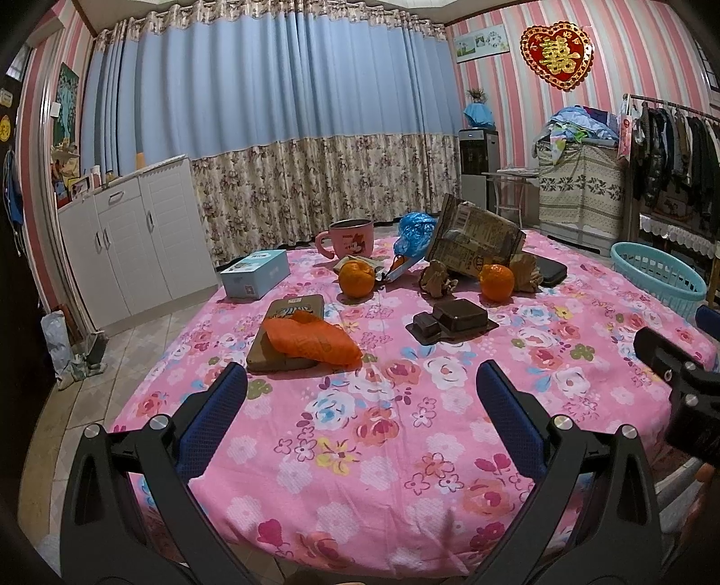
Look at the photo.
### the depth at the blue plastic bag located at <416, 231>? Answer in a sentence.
The camera sees the blue plastic bag located at <416, 231> at a depth of 380 mm.

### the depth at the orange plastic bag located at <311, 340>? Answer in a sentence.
The camera sees the orange plastic bag located at <311, 340> at a depth of 240 mm.

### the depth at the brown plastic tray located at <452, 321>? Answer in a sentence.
The camera sees the brown plastic tray located at <452, 321> at a depth of 258 mm.

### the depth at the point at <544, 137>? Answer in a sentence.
The camera sees the point at <544, 137> at a depth of 1743 mm.

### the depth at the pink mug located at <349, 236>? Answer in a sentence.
The camera sees the pink mug located at <349, 236> at a depth of 467 mm.

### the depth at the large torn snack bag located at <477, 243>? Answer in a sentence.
The camera sees the large torn snack bag located at <477, 243> at a depth of 345 mm.

